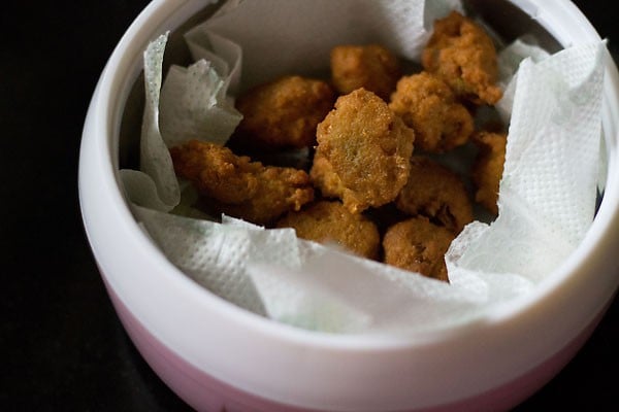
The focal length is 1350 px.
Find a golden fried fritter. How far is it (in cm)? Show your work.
Pixel: (241, 182)
Edges: (172, 159), (310, 201)
Size in pixels = √((310 - 172)² + (201 - 159)²) = 144 px
Physical size ≈ 5.2 cm
Distance = focal length × physical size / size in pixels = 1350 × 5.2 / 144 = 48.8 cm
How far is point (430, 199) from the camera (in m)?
0.501
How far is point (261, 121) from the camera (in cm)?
51.2
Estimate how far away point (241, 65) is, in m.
0.533
